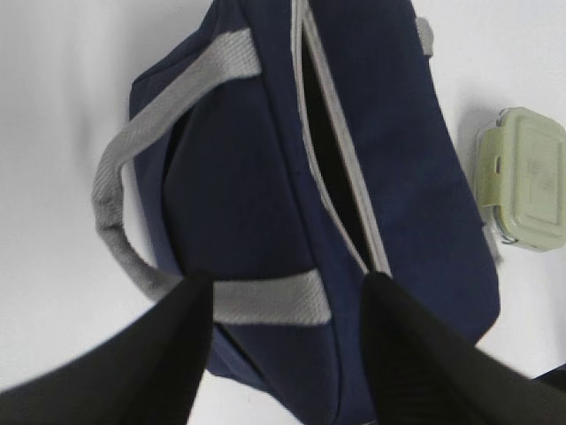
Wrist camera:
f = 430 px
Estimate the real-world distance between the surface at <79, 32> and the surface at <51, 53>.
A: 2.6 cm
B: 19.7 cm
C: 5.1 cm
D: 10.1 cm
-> A
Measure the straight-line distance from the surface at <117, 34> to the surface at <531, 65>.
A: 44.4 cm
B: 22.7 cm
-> A
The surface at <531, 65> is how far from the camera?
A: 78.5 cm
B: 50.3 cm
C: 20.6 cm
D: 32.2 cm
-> B
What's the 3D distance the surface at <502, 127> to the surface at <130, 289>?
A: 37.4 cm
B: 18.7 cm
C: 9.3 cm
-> A
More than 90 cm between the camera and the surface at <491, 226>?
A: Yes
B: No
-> B
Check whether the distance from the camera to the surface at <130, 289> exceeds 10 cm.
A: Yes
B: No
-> A
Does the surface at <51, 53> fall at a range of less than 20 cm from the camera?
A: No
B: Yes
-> A
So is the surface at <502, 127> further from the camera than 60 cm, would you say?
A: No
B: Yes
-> A
